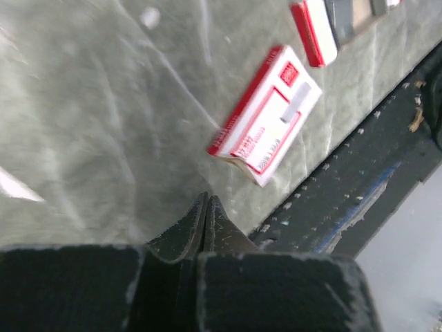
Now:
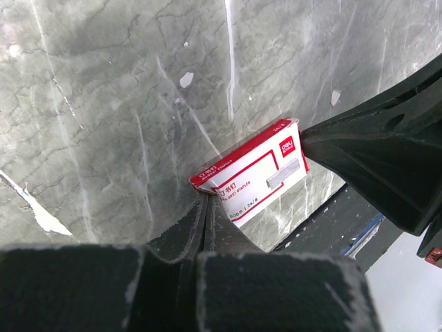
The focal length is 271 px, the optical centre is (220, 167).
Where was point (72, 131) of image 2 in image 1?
[24, 81]
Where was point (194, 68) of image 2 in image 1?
[158, 3]
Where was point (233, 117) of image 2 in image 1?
[210, 62]
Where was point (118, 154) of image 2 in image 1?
[83, 107]
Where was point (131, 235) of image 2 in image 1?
[111, 200]
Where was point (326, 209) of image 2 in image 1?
[327, 165]
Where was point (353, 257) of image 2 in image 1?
[362, 217]
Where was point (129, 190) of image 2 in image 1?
[101, 148]
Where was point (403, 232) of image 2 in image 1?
[415, 189]
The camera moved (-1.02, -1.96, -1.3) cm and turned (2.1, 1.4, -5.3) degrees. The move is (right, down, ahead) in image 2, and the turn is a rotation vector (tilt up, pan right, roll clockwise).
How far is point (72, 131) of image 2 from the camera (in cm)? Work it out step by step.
In image 1: (24, 81)
Lens distortion: small
Corrected for the turn = (24, 81) rotated by (-2.1, -1.4, 5.3) degrees = (25, 72)
Parallax in y = 72 - 131 = -59 px
Pixels from centre = 72 - 167 = -95 px
Depth = (focal length · move down - pixels from centre · move ahead) / parallax = (271 · (-1.96) - (-95) · (-1.3)) / (-59) = (-531.16 - 123.5) / (-59) = -654.66 / (-59) = 11.1 cm
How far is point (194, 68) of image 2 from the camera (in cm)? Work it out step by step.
In image 1: (158, 3)
Lens distortion: small
Corrected for the turn = (158, 3) rotated by (-2.1, -1.4, 5.3) degrees = (167, 10)
Parallax in y = 10 - 68 = -58 px
Pixels from centre = 10 - 167 = -157 px
Depth = (focal length · move down - pixels from centre · move ahead) / parallax = (271 · (-1.96) - (-157) · (-1.3)) / (-58) = (-531.16 - 204.1) / (-58) = -735.26 / (-58) = 12.7 cm
